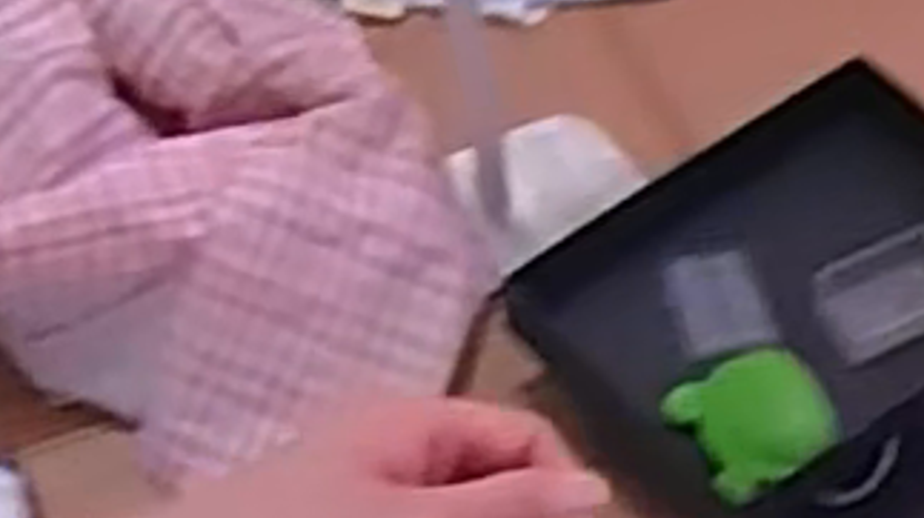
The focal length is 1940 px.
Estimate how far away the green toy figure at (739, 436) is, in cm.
115.7
